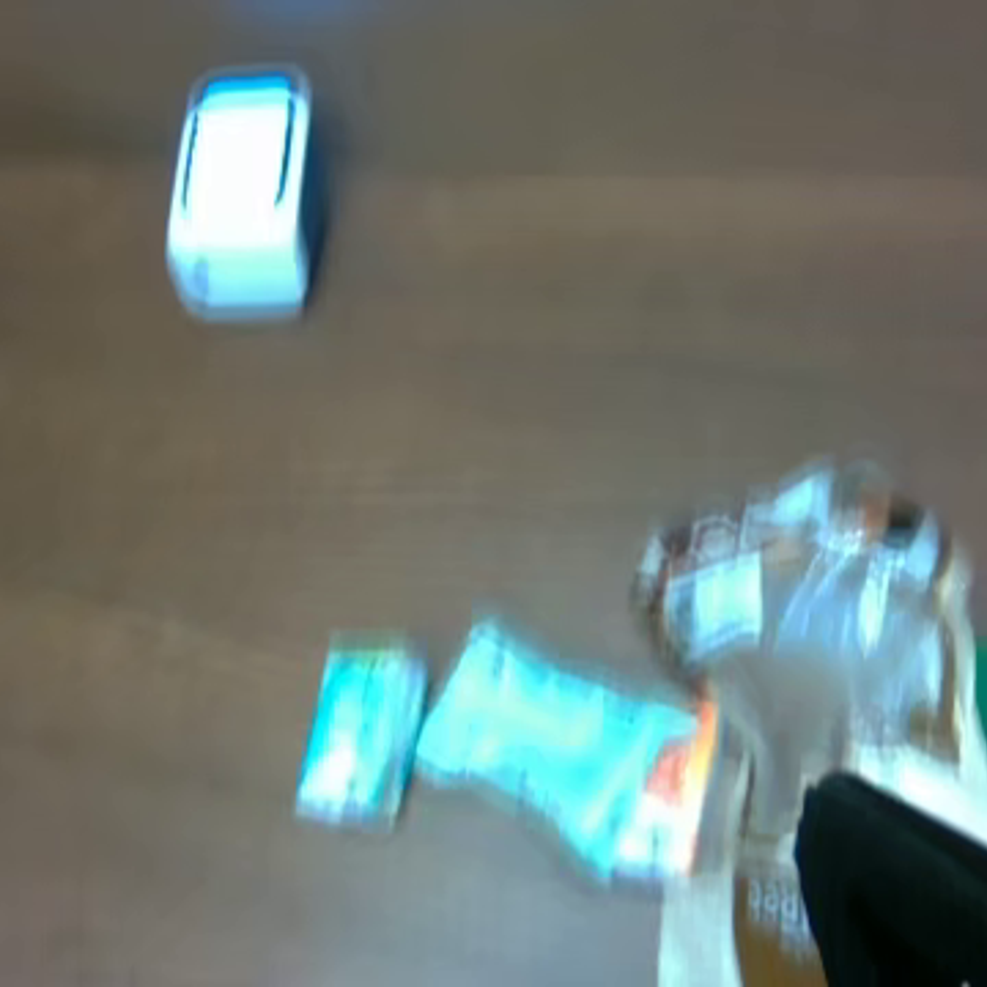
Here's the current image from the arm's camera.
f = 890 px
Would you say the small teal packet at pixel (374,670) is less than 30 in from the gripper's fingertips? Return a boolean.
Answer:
True
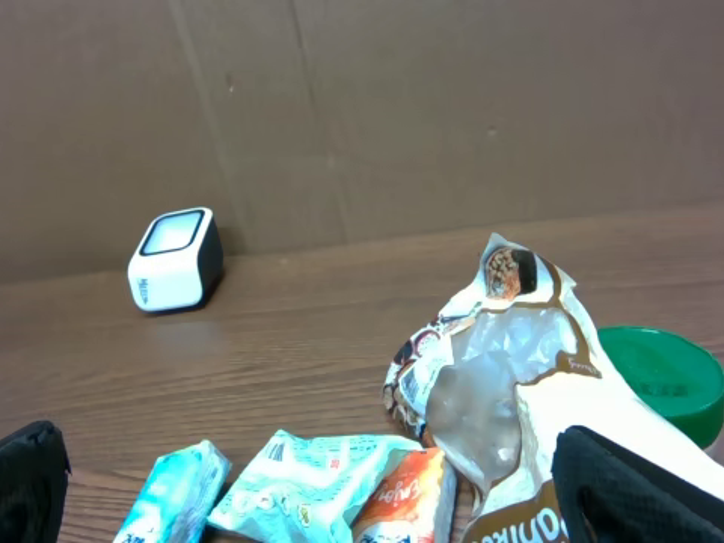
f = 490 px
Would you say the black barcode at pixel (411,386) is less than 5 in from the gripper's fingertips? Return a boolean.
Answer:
False
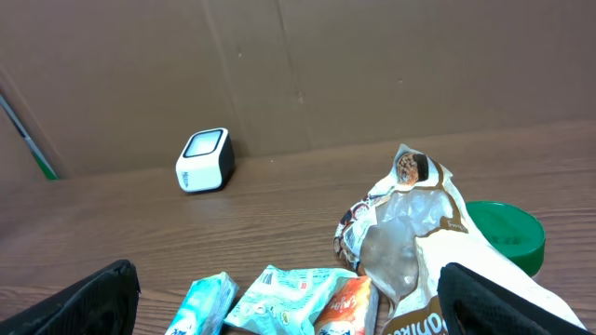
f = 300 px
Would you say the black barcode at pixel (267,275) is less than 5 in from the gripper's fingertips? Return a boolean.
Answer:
False
